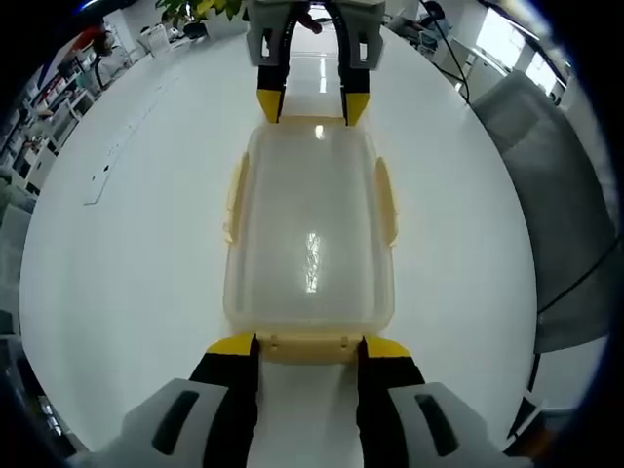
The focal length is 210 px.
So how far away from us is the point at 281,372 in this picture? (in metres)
Approximately 0.114 metres.

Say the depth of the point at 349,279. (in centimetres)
That's 13.2 centimetres.

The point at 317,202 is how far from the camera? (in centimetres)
Estimated at 14.8 centimetres.

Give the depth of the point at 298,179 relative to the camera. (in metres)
0.153 metres or so.

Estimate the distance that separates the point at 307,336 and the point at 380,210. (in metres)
0.102 metres or so.

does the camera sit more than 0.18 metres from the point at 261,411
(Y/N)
N

